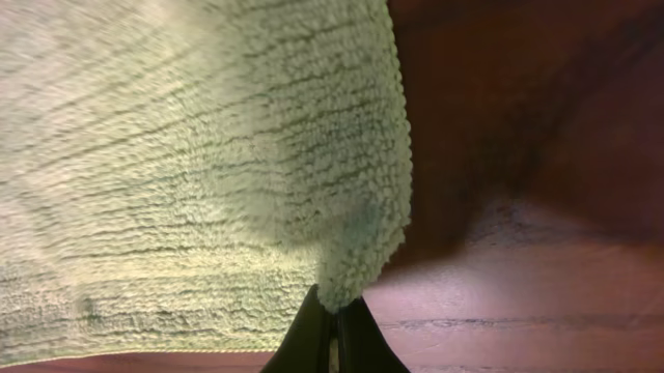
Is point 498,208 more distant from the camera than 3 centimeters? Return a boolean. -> true
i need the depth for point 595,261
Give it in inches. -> 3.0 inches
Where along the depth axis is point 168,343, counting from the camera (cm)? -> 13.6 centimeters
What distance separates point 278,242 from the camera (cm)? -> 10.3 centimeters
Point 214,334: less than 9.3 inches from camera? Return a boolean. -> true
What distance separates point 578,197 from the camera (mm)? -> 73 millimeters
